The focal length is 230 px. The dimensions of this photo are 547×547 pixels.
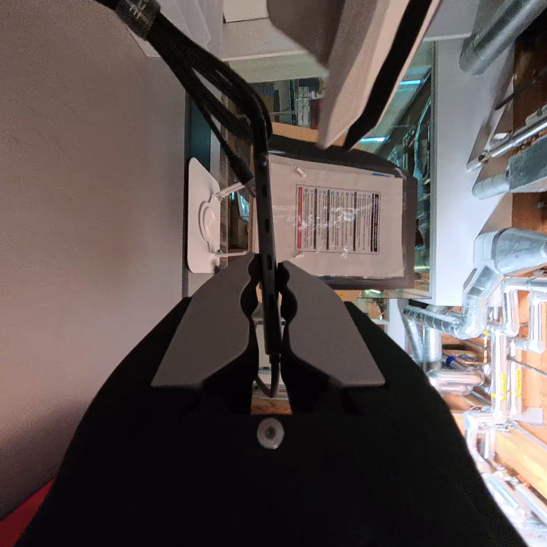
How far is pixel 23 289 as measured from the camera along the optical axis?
17.9 cm

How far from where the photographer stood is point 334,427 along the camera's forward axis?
0.167 feet

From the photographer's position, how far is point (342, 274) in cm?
45.4

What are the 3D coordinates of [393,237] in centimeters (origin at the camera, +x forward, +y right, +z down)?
(47.3, 24.6, -7.5)

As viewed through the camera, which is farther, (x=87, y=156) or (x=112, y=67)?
(x=112, y=67)

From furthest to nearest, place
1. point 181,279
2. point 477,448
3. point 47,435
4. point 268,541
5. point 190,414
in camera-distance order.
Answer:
point 477,448, point 181,279, point 47,435, point 190,414, point 268,541

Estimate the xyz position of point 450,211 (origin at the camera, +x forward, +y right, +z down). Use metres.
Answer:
(2.513, 1.939, -0.682)

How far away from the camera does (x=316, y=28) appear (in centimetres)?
9.7

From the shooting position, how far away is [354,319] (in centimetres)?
8.5

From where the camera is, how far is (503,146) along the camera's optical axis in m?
2.049

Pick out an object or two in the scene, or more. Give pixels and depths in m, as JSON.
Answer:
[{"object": "hub", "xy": [268, 237], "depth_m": 0.121}]

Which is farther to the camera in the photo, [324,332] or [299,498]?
[324,332]

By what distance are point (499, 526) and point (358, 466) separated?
0.082 ft

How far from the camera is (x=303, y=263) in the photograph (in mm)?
438

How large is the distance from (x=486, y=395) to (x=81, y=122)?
4.136 meters

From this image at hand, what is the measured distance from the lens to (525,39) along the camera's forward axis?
2.430 meters

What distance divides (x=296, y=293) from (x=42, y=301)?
0.226m

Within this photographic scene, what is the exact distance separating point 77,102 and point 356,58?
267mm
